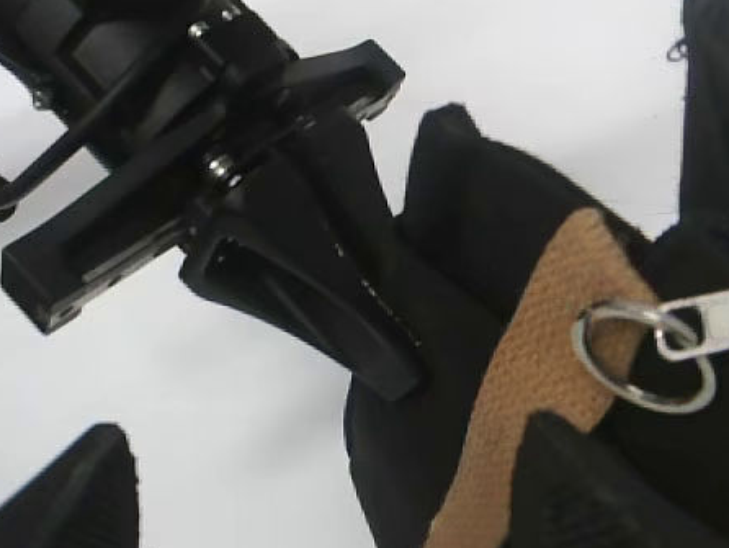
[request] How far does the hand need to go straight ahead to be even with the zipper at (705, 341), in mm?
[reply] 16 millimeters
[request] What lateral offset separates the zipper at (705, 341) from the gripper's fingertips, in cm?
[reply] 6.2 centimeters right
